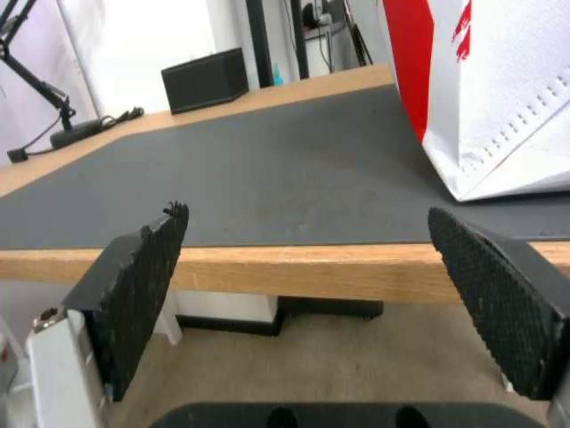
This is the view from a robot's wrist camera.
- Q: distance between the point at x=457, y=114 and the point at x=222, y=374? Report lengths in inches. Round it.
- Around 46 inches.
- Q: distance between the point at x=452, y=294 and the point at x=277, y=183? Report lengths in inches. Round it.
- Around 7 inches.
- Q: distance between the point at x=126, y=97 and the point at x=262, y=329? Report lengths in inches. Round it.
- Around 34 inches.
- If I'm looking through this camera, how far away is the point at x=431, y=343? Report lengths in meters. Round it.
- Around 1.05 meters.
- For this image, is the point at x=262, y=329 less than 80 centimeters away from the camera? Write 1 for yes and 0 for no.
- 0
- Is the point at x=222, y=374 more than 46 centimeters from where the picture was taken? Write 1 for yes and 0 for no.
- 1
